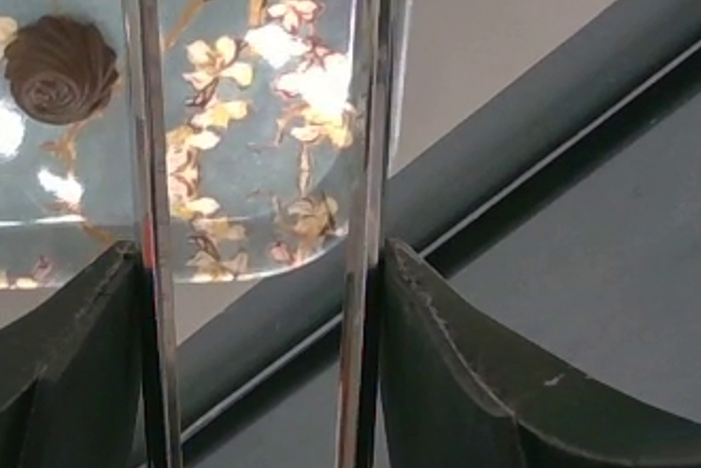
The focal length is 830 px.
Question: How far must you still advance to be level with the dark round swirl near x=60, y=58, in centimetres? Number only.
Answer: 7.7

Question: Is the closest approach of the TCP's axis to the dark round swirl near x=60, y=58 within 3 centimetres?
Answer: no

